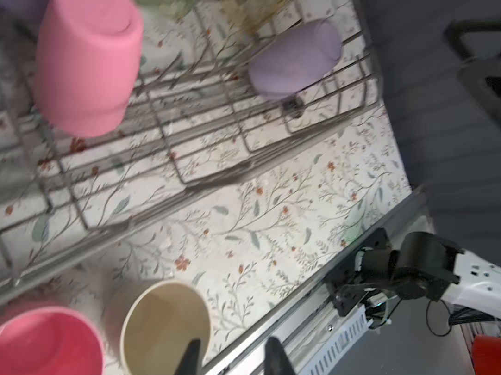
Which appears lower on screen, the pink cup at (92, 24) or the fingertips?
The fingertips.
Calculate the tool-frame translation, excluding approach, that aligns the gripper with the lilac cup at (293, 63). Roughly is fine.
7 centimeters right / 3 centimeters up.
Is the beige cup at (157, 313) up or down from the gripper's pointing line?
Down.
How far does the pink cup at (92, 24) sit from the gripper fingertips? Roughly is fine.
About 21 centimeters.
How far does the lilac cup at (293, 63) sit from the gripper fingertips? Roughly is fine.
About 34 centimeters.
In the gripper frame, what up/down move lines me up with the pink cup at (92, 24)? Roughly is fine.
8 centimeters up.
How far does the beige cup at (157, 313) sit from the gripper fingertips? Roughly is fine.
About 25 centimeters.
